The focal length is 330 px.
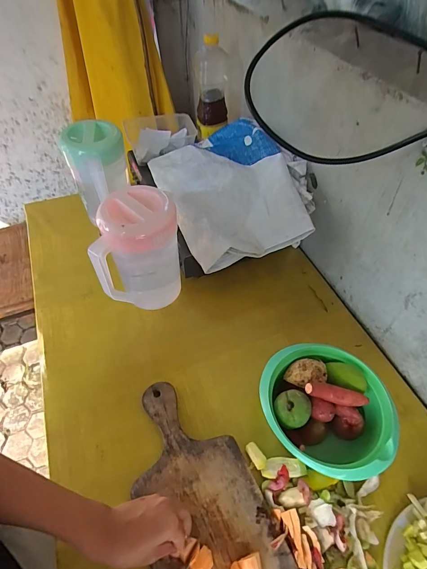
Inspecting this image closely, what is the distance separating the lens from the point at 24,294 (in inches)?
40.92

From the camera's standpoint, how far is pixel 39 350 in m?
1.496

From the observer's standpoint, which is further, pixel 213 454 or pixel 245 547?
pixel 213 454

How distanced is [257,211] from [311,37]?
294mm

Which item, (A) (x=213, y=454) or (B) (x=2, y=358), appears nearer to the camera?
(A) (x=213, y=454)

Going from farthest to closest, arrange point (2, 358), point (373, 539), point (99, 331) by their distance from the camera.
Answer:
point (2, 358), point (99, 331), point (373, 539)

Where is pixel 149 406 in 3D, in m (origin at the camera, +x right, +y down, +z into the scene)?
(-0.106, 0.201, 0.546)

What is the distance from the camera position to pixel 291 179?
0.660 m

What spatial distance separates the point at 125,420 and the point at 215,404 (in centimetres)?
15.1

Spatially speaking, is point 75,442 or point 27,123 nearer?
point 75,442

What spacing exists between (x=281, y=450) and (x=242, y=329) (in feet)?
0.763

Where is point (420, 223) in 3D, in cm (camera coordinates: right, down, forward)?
(29.2, -8.6, 46.6)

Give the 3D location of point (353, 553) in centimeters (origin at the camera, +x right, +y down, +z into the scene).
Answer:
(18.0, 34.7, 42.5)

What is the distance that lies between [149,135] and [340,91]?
501 mm

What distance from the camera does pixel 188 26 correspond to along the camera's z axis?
81.2 centimetres

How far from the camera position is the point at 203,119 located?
0.774 metres

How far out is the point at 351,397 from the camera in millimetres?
479

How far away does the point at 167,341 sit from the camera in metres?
0.641

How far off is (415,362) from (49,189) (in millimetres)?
1287

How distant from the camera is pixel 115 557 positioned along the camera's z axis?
351mm

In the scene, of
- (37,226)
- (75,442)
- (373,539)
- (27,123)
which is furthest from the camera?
(27,123)

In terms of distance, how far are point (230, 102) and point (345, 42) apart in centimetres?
31.7

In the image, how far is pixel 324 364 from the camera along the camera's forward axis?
52.0cm
